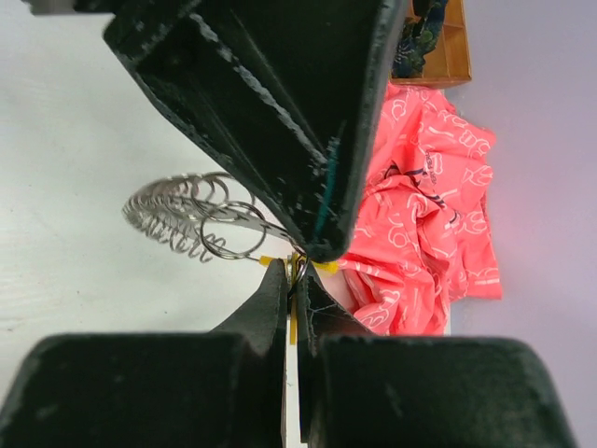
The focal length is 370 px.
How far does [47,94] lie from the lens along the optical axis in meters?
0.258

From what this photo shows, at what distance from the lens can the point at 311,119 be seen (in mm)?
91

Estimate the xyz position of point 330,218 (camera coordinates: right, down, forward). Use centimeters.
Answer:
(1.0, -0.2, 10.7)

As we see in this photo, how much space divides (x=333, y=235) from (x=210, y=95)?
5.2 cm

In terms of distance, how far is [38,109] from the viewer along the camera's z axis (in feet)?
0.836

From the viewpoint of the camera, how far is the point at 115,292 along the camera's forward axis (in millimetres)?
287

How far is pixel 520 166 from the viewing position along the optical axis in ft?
1.943

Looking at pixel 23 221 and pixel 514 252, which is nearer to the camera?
pixel 23 221

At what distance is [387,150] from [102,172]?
0.306 m

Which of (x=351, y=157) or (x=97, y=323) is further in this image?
(x=97, y=323)

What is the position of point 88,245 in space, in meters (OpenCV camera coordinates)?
(-0.160, 0.016, 0.275)

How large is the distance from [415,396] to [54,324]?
0.301 meters

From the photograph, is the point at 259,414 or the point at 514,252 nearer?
the point at 259,414

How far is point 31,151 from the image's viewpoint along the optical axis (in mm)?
252

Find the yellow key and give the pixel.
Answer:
(291, 327)

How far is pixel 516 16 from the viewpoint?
0.580m

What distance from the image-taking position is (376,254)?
41.0 cm

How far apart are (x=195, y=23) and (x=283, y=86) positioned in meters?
0.023
